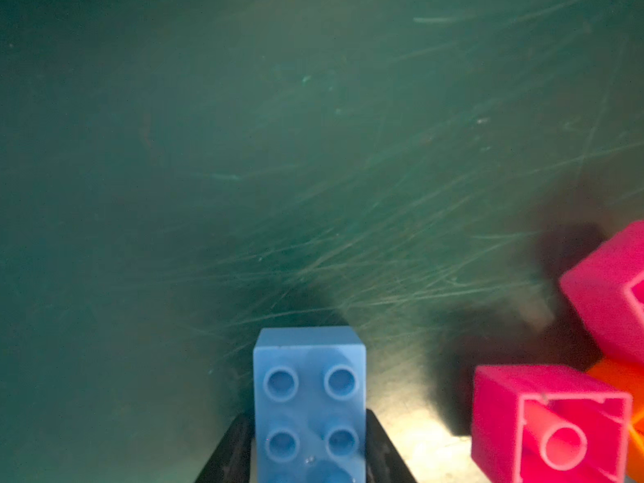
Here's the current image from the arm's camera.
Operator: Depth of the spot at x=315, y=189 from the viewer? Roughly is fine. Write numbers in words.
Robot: Nine centimetres
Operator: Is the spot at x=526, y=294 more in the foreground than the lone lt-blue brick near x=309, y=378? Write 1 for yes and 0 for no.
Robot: 0
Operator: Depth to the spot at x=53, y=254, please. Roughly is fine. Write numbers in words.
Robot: Nine centimetres
